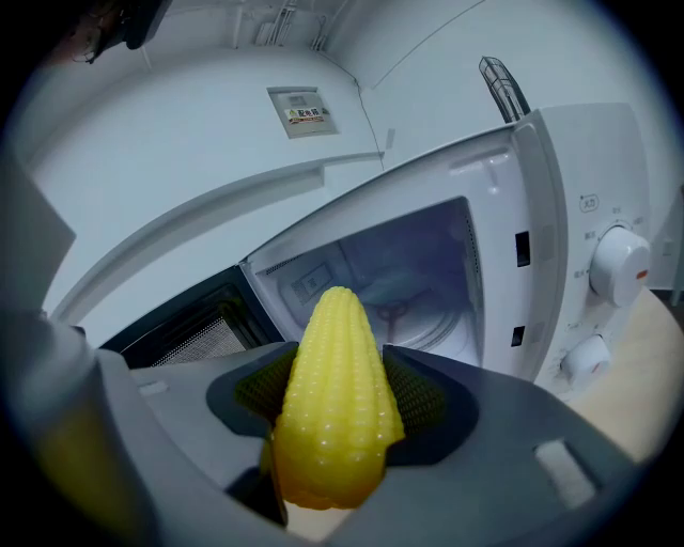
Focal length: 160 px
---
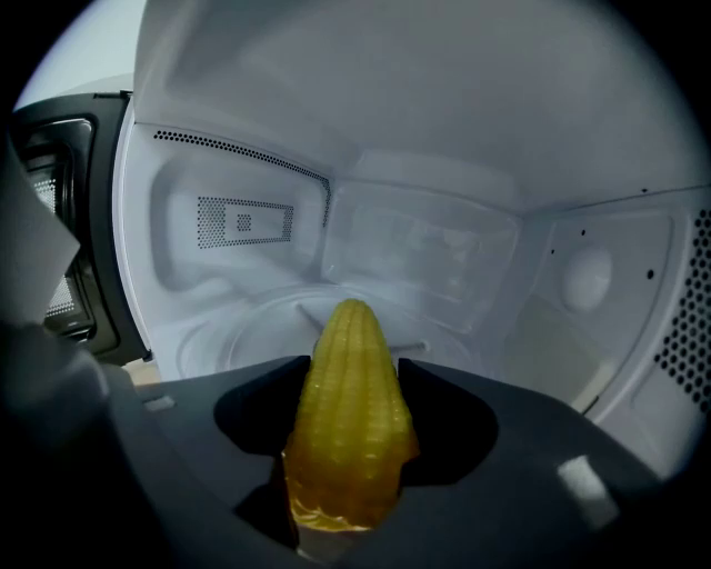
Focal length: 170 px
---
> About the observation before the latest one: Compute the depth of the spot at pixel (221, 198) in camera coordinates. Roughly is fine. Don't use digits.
eight hundred twenty-six millimetres
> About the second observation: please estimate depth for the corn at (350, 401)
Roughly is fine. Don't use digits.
sixty-six millimetres
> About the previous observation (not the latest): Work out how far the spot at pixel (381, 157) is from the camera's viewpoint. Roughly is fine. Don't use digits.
one thousand two hundred eighty-seven millimetres
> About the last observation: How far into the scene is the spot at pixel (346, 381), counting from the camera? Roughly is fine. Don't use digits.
seventy-five millimetres
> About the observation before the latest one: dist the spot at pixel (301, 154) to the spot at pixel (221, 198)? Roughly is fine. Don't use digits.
five hundred ninety millimetres
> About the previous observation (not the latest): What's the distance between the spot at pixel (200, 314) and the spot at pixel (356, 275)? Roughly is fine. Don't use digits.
three hundred ninety-five millimetres
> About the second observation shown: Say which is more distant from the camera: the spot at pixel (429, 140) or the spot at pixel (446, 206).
the spot at pixel (446, 206)
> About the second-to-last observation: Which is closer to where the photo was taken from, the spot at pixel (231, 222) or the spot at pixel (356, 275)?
the spot at pixel (356, 275)
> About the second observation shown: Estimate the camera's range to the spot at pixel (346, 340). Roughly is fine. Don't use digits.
ninety-nine millimetres
